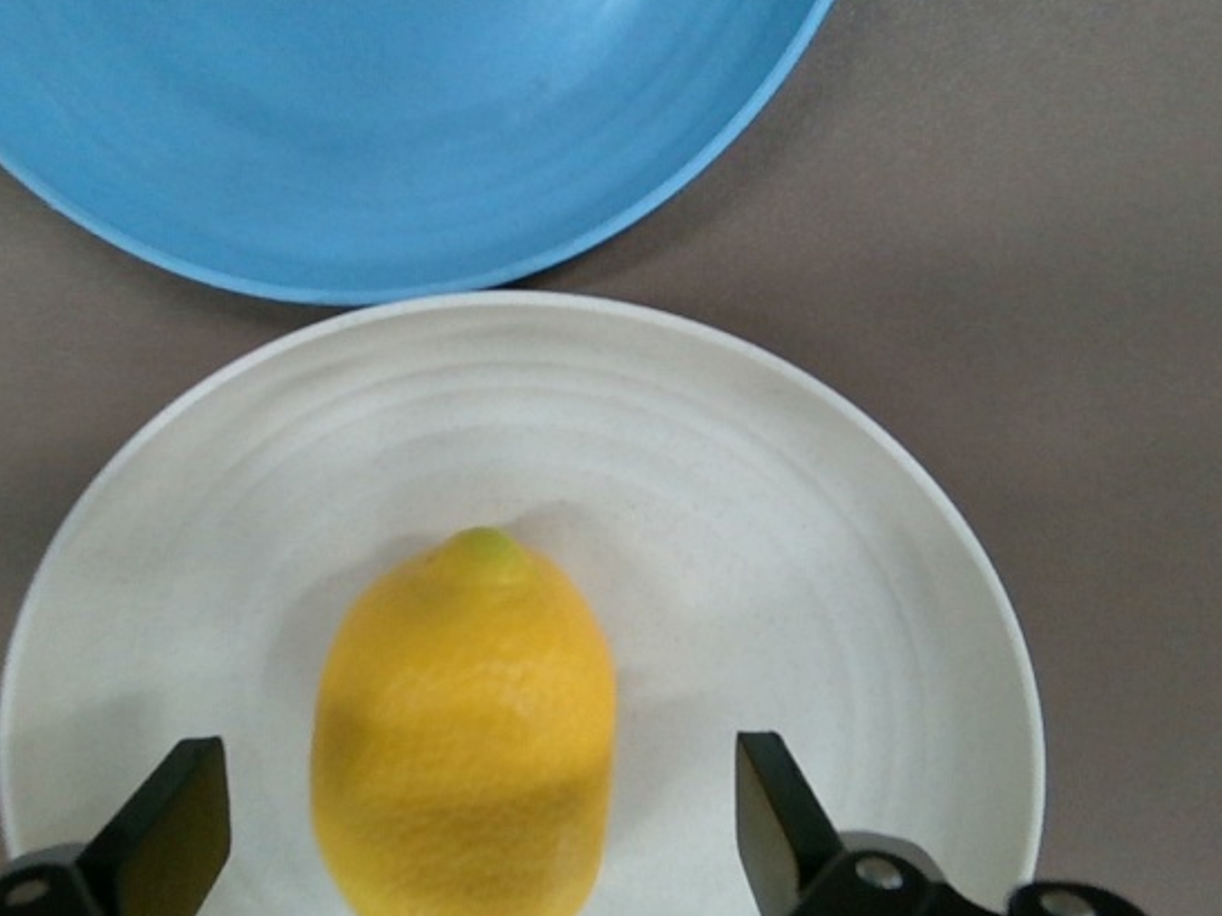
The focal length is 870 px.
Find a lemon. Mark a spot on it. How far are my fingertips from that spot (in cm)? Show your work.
Where the fingertips would meet: pixel (482, 749), depth ~ 16.4 cm
Lemon: pixel (461, 749), depth ~ 15.6 cm
Forward = object depth - fingertip depth = 15.6 - 16.4 = -0.8 cm
Right of the fingertips ~ -0.3 cm
Down from the fingertips ~ -0.3 cm
Total distance = sqrt(forward**2 + right**2 + down**2) = sqrt((-0.8)**2 + (-0.3)**2 + (-0.3)**2) = 0.9 cm
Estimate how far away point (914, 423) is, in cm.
19.3
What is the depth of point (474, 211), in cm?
17.4
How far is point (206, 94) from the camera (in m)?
0.177
